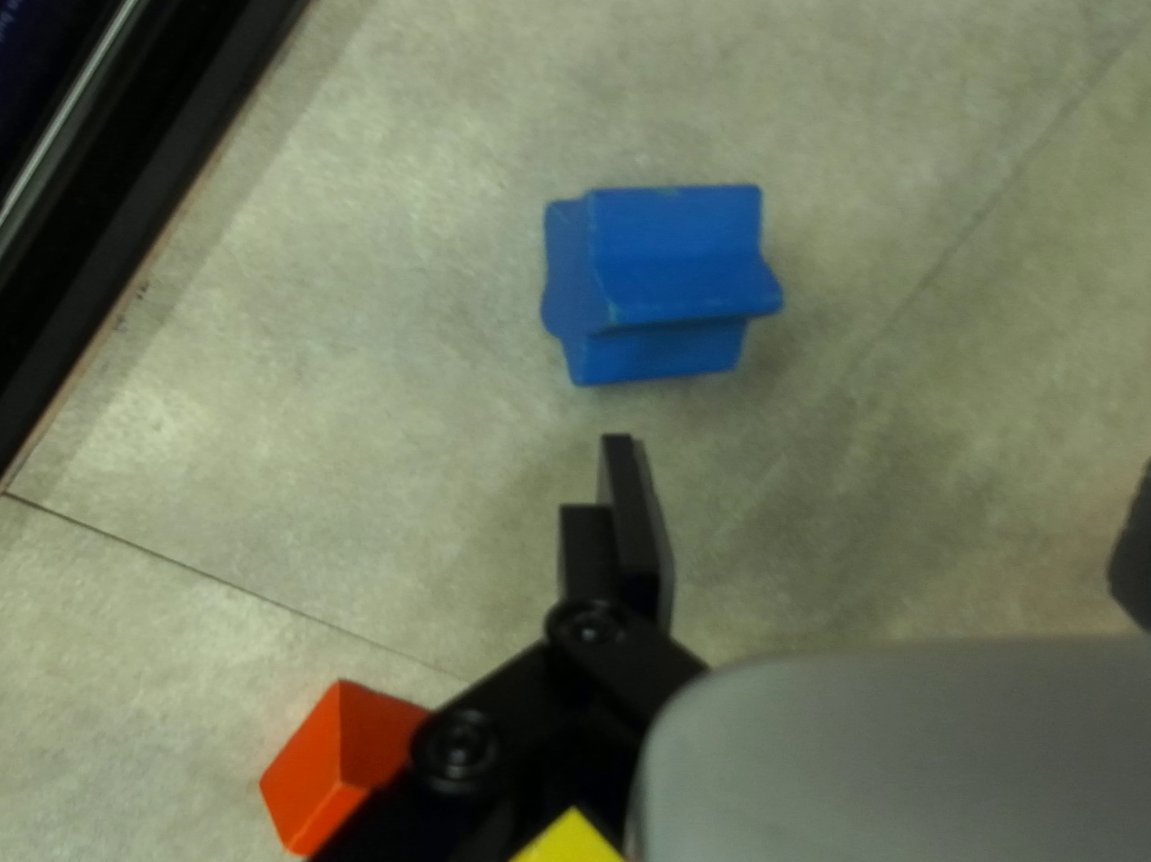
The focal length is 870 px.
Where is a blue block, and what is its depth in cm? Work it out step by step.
Location: (662, 282)
Edges: (544, 292), (770, 269)
Apparent size = √((770 - 544)² + (292 - 269)²) = 227 px
Physical size ≈ 5.0 cm
Depth = focal length · physical size / apparent size = 870 · 5.0 / 227 = 19.2 cm
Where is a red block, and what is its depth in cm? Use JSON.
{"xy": [341, 757], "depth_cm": 22.0}
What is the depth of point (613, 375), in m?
0.192
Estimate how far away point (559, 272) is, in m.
0.194
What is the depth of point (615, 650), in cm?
10.2
